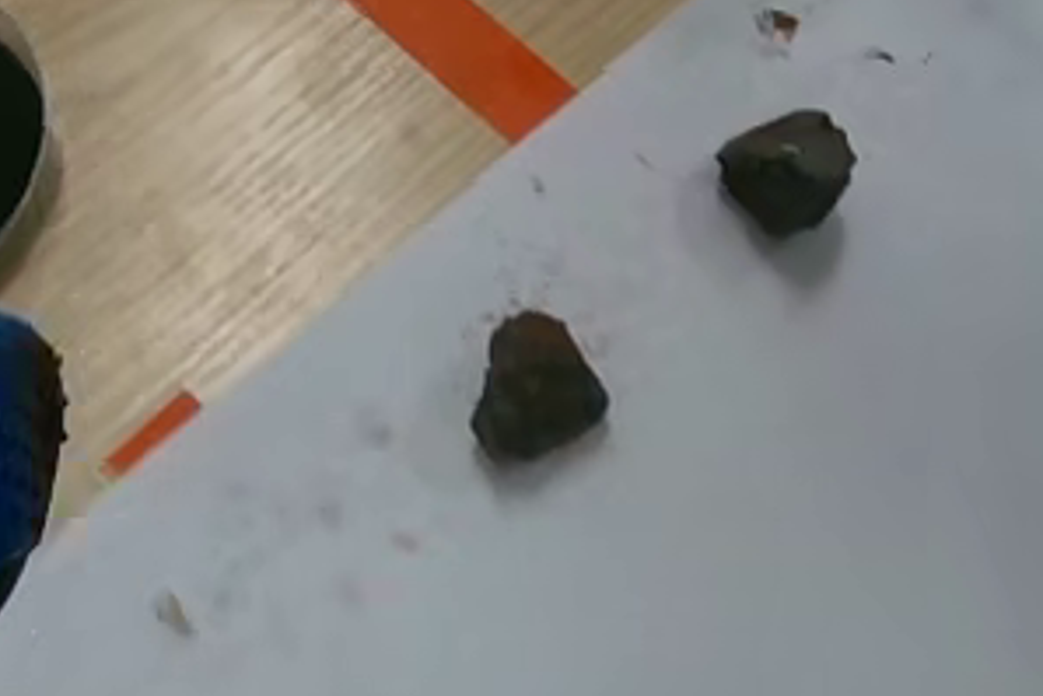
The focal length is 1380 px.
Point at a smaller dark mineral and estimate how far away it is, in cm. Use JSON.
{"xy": [785, 173], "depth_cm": 25.9}
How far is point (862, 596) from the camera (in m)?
0.246
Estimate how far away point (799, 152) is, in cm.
26.1
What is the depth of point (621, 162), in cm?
27.8
